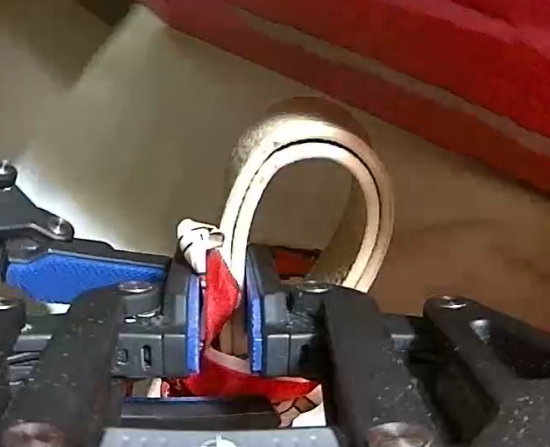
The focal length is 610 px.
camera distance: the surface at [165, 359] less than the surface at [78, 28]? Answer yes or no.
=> yes
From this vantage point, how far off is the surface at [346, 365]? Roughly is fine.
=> Approximately 76 mm.
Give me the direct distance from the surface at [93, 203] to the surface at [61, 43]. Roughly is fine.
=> Close to 1518 mm.
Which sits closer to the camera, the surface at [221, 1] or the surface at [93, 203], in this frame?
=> The surface at [221, 1] is nearer the lens.
